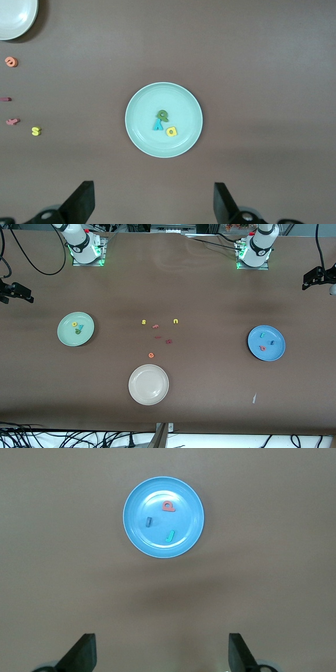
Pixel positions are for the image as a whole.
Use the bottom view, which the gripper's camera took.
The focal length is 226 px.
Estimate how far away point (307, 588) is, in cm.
61.9
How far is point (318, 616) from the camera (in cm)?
63.7
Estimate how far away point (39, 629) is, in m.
0.631
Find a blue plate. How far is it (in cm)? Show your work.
Location: (137, 535)
Edge pixels: (122, 517), (204, 517)
Apparent size = 204 - 122 = 82 px
Real size: about 19.8 cm
Depth = focal length * real size / apparent size = 226 * 19.8 / 82 = 54.6 cm
